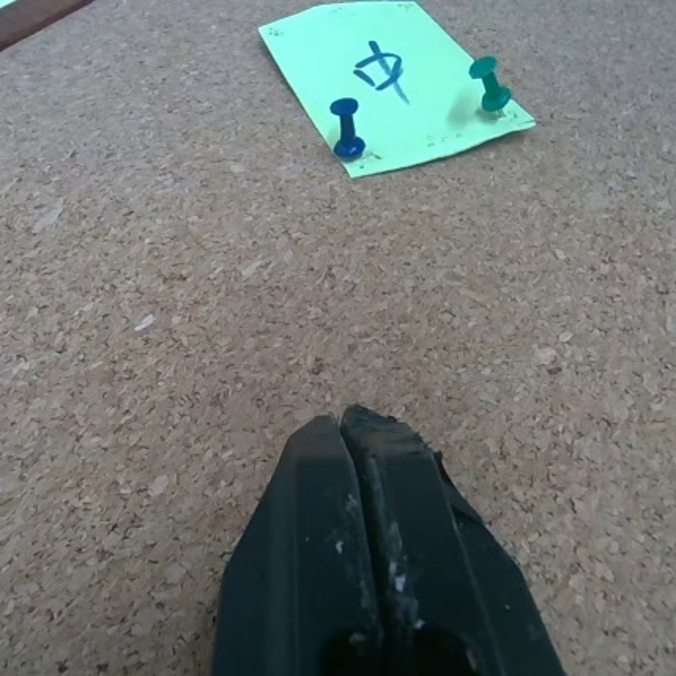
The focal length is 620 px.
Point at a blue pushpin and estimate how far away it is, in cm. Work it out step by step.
Position in the image: (345, 128)
Edge pixels: (344, 98), (350, 159)
Size in pixels = √((350 − 344)² + (159 − 98)²) = 61 px
Actual size ≈ 1.4 cm
Depth = focal length × actual size ÷ size in pixels = 620 × 1.4 ÷ 61 = 14.2 cm
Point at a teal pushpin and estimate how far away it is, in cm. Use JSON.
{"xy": [489, 84], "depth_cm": 16.5}
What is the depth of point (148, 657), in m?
0.086
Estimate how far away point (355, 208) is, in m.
0.144
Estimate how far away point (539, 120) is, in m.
0.168
